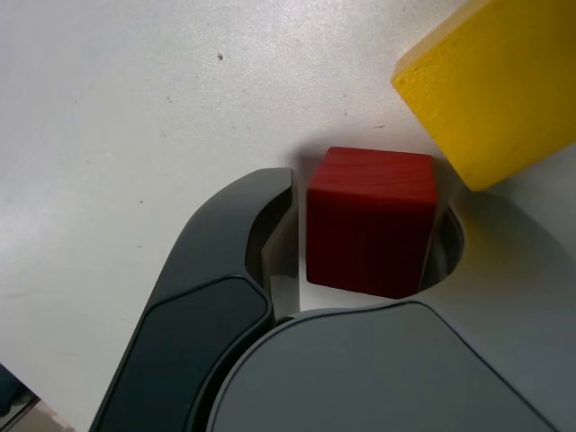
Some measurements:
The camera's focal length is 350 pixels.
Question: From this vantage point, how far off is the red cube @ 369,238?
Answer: 11 cm

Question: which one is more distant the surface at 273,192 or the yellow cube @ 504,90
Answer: The surface at 273,192

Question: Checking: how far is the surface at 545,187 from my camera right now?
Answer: 13 cm

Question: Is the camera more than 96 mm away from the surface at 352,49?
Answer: Yes

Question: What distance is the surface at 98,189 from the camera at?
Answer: 20 cm

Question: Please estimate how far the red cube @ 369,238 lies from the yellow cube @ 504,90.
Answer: 5 cm

